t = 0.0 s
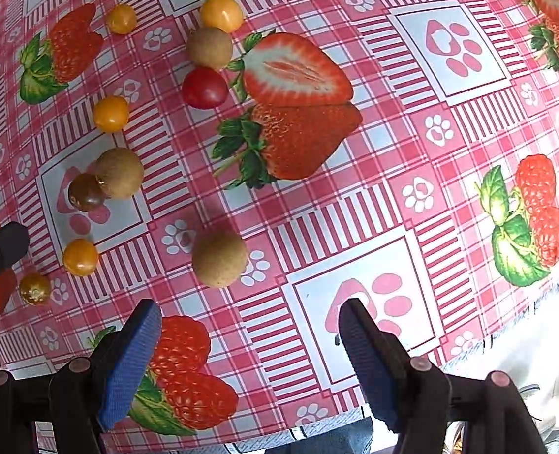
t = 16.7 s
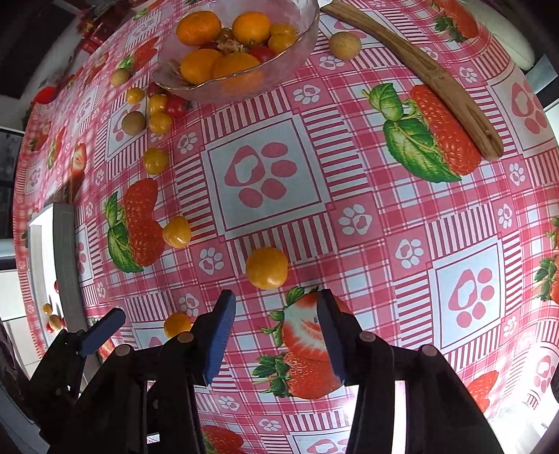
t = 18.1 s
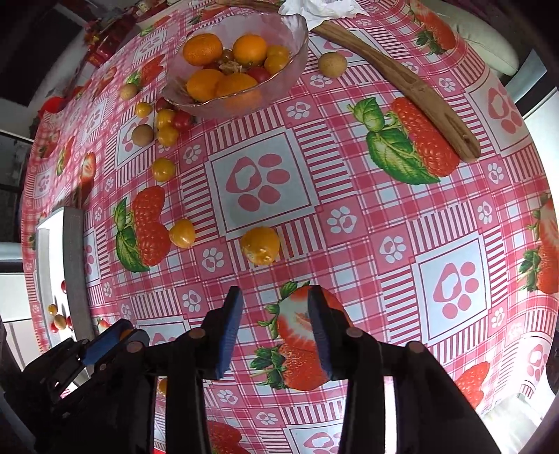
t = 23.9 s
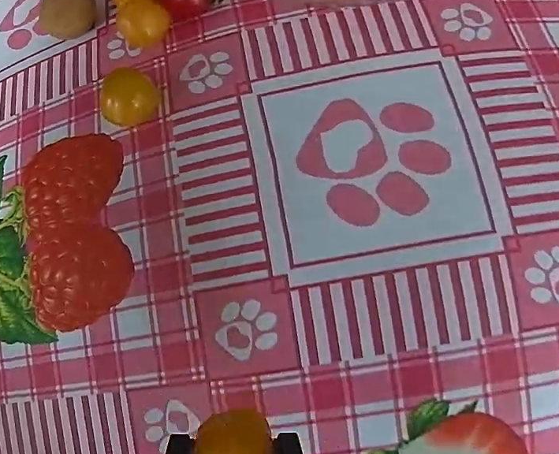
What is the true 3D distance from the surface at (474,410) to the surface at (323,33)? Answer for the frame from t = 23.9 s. about 137 mm
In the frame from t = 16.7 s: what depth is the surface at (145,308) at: about 158 mm
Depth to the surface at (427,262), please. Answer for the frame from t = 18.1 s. about 124 mm
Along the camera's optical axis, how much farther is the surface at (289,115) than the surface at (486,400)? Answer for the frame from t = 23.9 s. about 34 mm
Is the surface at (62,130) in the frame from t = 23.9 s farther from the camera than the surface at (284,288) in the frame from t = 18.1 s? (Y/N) Y
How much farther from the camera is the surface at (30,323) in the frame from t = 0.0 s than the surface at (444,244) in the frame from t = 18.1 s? 38 mm
